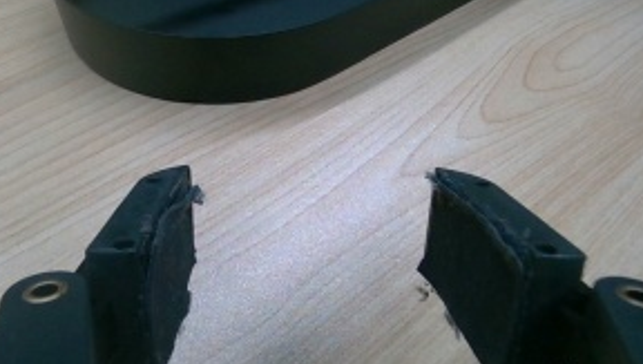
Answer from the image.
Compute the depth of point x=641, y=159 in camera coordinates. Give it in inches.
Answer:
Looks like 7 in.
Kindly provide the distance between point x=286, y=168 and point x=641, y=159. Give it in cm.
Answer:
Straight line: 13 cm.
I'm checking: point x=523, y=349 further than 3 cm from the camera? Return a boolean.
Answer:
True
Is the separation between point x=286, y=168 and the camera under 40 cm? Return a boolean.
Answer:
True
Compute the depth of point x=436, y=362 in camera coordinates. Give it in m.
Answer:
Close to 0.13 m.
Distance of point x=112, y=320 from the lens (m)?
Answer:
Maybe 0.07 m.
